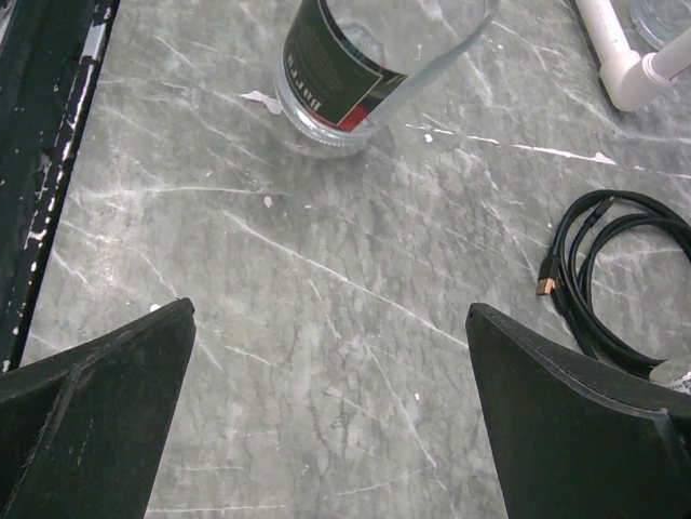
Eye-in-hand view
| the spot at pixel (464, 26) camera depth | 9.1 inches |
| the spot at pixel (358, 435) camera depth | 12.1 inches |
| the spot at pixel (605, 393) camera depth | 3.0 inches |
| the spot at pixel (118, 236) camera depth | 12.3 inches |
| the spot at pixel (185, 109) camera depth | 13.6 inches |
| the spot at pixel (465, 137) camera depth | 15.4 inches |
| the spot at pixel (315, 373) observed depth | 12.3 inches |
